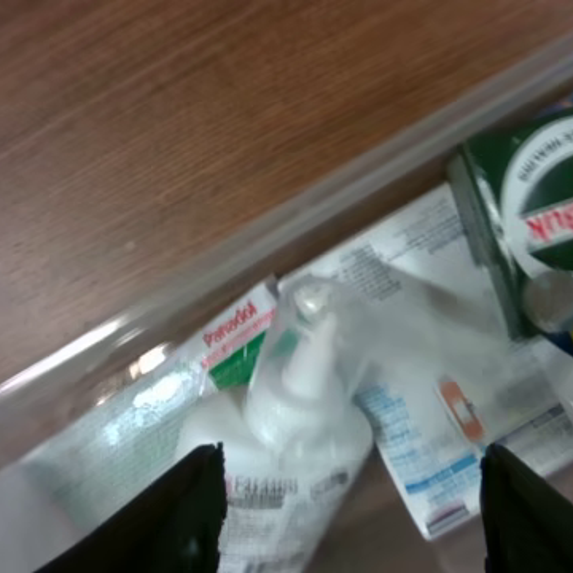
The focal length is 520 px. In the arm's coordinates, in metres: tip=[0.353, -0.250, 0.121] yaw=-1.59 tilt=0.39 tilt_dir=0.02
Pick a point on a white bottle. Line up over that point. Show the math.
White bottle: at (288, 427)
Spot straight below the gripper: (357, 373)
Gap right in the picture ≈ -0.021 m
Gap up in the picture ≈ -0.013 m
Picture right, in the arm's axes = (cos(yaw), sin(yaw)) = (cos(-1.59), sin(-1.59)) = (-0.019, -1.000)
Picture up, in the arm's axes = (-sin(yaw), cos(yaw)) = (1.000, -0.019)
Move = gap right · picture right + gap up · picture up = -0.021 · (-0.019, -1.000) + (-0.013) · (1.000, -0.019) = (-0.013, 0.021) m
Target = tip + move = (0.353, -0.250) + (-0.013, 0.021) = (0.340, -0.229) m
Length of the move = √((-0.013)² + 0.021²) = 0.025 m
Lined up before moving (within 0.02 m)? 0.025 ≥ 0.02, so no
